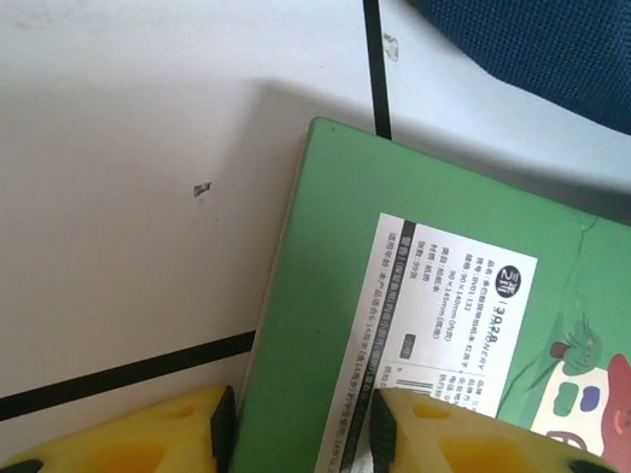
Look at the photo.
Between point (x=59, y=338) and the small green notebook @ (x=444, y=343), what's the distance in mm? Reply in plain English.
That's roughly 71 millimetres.

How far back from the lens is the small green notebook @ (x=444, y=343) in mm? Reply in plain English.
Estimated at 96 millimetres.

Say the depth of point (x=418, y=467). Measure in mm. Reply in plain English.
Its depth is about 65 millimetres.

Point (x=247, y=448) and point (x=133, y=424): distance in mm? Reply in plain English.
It comes to 21 millimetres.

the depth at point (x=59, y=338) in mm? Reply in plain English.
79 millimetres or so.

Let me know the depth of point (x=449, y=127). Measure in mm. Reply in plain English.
Depth: 111 millimetres.

